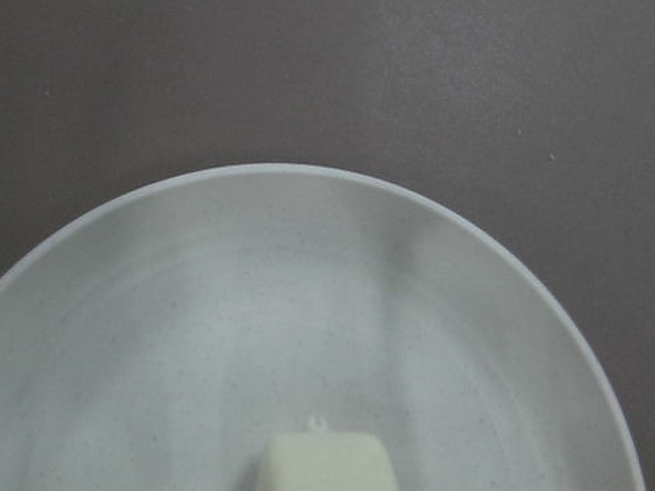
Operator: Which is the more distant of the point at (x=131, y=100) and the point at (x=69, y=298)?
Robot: The point at (x=131, y=100).
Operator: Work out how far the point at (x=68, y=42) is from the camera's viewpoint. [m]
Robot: About 0.215 m from the camera.
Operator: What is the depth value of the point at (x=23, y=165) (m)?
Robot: 0.202 m from the camera.
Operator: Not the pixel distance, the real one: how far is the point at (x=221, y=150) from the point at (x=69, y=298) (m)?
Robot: Estimated: 0.070 m.
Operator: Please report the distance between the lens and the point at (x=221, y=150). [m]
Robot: 0.213 m or so.
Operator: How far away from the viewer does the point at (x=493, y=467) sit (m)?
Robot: Approximately 0.194 m.
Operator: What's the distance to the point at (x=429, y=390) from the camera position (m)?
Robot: About 0.197 m.
